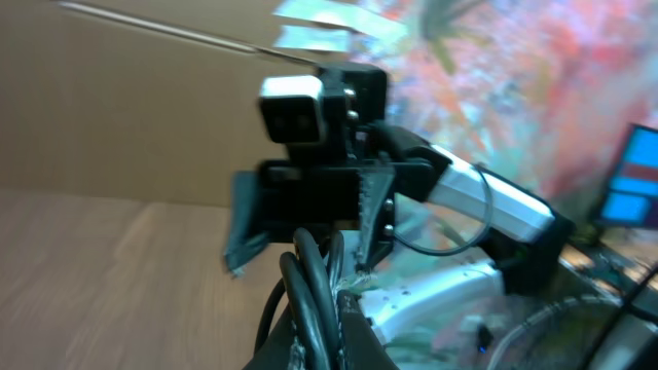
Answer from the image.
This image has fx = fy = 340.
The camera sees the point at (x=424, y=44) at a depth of 0.909 metres.
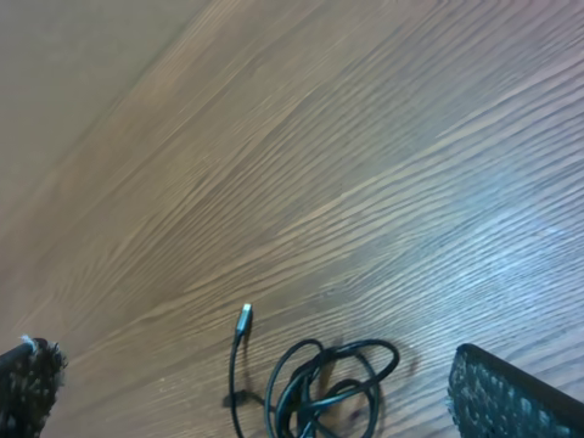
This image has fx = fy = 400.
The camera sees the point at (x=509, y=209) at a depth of 0.294 metres.
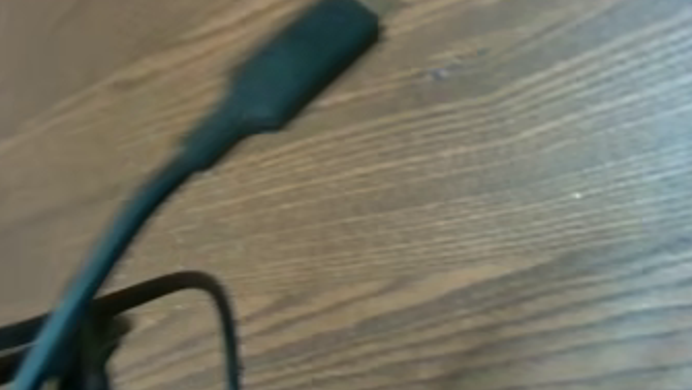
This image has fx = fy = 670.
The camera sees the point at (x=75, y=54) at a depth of 0.491 metres.
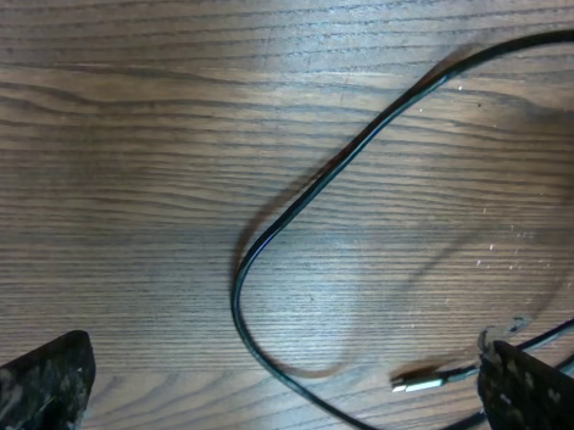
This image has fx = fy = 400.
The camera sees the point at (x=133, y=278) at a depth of 0.200 metres.
